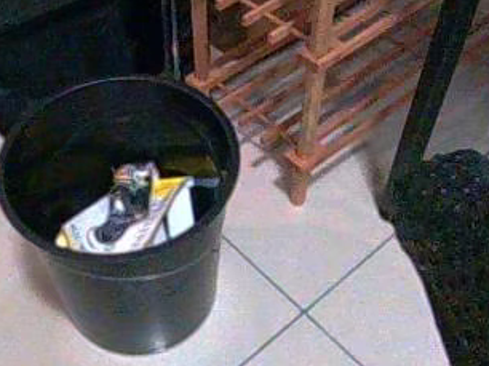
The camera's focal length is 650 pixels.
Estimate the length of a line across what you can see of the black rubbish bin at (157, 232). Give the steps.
Actual size: about 31.3 cm
Opposite edges: (69, 91), (207, 311)
Size in pixels = sqrt((207 - 69)^2 + (311 - 91)^2) = 260 px
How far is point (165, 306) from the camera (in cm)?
70.6
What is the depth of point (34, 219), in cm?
73.5
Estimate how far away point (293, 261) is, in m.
0.860
